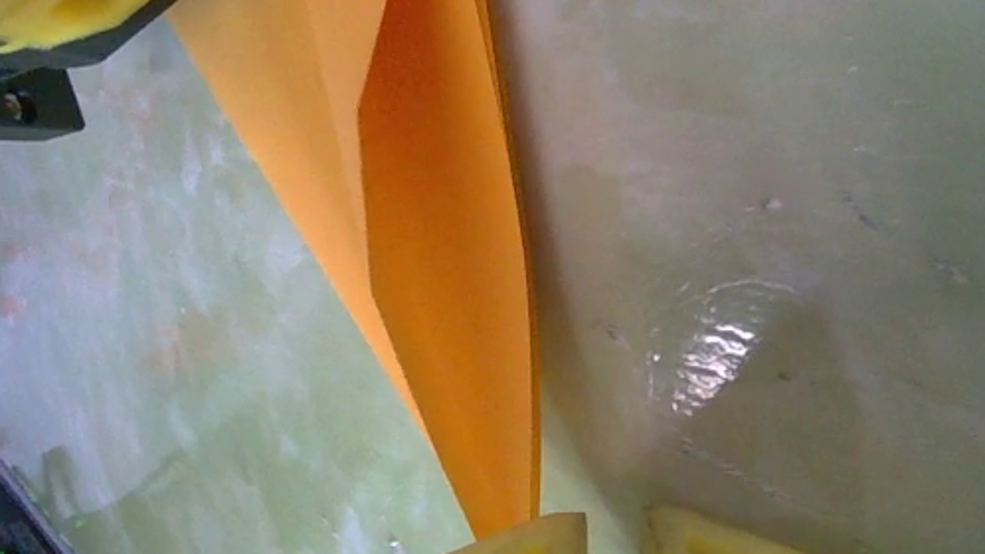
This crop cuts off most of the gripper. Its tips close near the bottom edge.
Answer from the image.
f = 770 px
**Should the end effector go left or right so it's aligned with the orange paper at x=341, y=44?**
left

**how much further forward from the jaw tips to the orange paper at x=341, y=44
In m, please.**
about 0.041 m

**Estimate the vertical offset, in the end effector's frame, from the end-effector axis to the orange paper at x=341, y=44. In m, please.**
up 0.052 m

